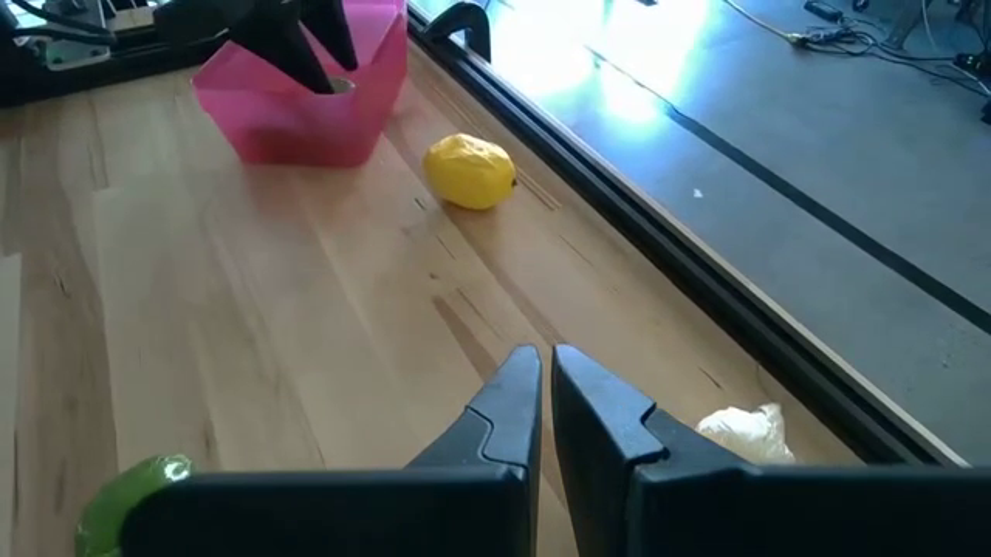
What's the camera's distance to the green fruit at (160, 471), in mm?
206 mm
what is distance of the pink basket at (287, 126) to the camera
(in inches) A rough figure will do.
15 in
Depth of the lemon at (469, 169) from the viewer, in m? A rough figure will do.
0.34 m
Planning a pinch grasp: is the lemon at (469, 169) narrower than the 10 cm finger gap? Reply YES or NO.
YES
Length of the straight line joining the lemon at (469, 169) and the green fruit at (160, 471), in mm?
234 mm
